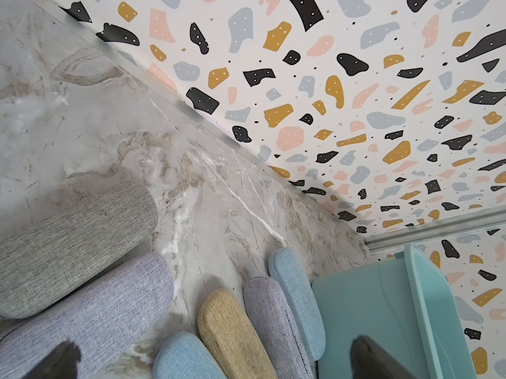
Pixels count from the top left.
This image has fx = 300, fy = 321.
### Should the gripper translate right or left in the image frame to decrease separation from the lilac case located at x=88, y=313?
left

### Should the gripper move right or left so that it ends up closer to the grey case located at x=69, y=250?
left

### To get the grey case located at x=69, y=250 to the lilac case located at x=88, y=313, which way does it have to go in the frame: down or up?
down

